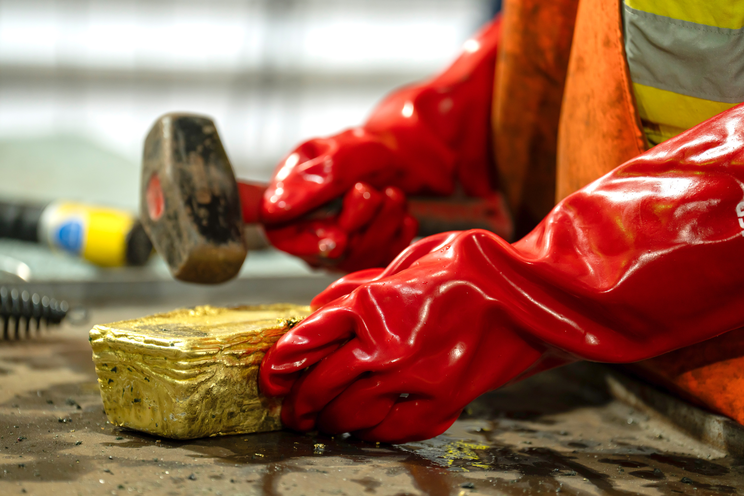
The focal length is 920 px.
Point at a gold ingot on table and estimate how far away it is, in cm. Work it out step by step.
Pixel: (190, 370)
Edges: (98, 382), (309, 312)
Span in pixels = sqrt((309 - 98)**2 + (382 - 312)**2) = 222 px
Actual span ~ 12.1 cm
Depth = focal length * actual span / span in pixels = 920 * 12.1 / 222 = 50.1 cm
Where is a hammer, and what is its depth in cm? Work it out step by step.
Pixel: (223, 202)
Edges: (140, 196), (509, 226)
Span in pixels = sqrt((509 - 140)**2 + (226 - 196)**2) = 370 px
Actual span ~ 25.3 cm
Depth = focal length * actual span / span in pixels = 920 * 25.3 / 370 = 62.9 cm
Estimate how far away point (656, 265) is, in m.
0.48
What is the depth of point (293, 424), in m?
0.52
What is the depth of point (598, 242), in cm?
49.3
